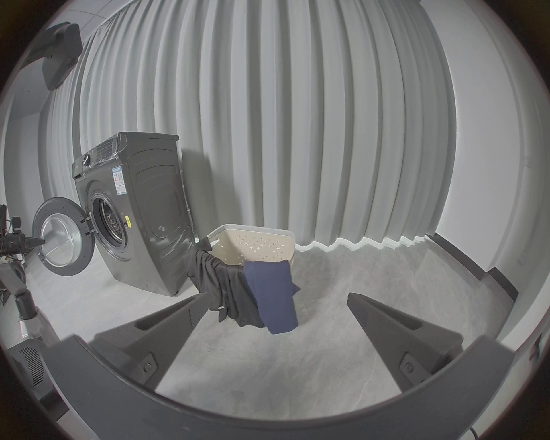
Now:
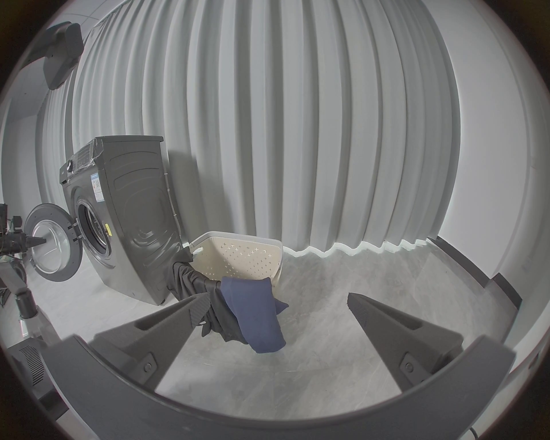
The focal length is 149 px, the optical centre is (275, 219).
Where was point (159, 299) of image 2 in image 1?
[173, 290]
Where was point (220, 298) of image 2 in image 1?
[241, 282]
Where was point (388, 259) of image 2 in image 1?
[388, 253]
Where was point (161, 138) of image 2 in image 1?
[176, 137]
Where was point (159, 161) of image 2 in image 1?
[175, 159]
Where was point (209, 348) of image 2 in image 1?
[225, 333]
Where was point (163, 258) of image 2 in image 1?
[176, 252]
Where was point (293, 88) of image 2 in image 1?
[301, 94]
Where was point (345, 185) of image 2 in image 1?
[348, 184]
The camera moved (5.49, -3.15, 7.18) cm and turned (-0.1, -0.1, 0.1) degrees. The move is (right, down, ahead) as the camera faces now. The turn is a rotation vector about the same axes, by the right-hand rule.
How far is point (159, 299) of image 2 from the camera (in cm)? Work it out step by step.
Match in image 1: (173, 290)
Lens distortion: too large to triangulate
Depth by eye: about 60.8 cm
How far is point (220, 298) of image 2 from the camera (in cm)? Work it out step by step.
Match in image 1: (241, 282)
Lens distortion: too large to triangulate
Depth by eye: about 41.6 cm
